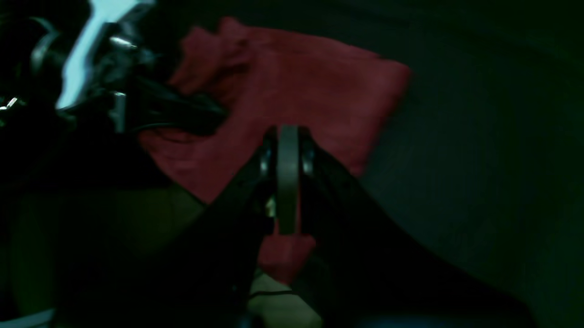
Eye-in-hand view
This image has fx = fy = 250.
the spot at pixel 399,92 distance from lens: 0.200 m
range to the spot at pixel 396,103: 0.203 m
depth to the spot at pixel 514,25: 0.171 m
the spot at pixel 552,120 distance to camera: 0.163 m
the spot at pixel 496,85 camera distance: 0.176 m
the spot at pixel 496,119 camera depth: 0.176 m
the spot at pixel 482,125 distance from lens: 0.180 m
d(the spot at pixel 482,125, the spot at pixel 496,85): 0.029 m
